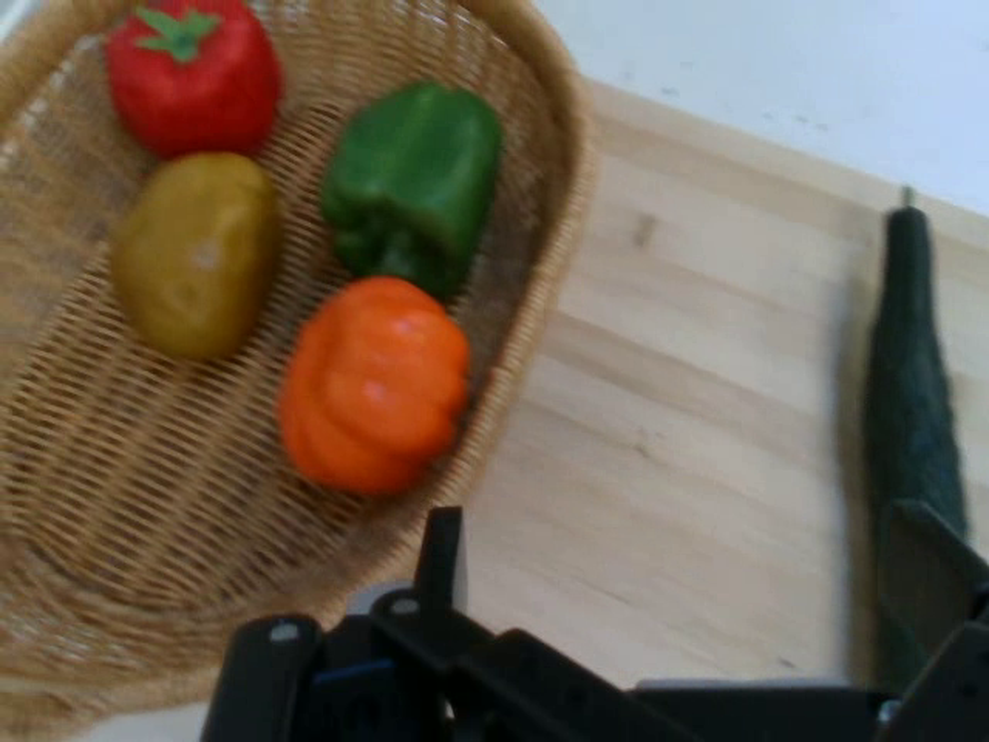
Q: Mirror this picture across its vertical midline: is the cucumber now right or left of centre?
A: left
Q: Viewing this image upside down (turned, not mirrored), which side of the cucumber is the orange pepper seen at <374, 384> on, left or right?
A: right
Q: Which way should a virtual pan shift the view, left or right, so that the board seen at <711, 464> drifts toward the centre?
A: right
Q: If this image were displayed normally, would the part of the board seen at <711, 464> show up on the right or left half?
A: right
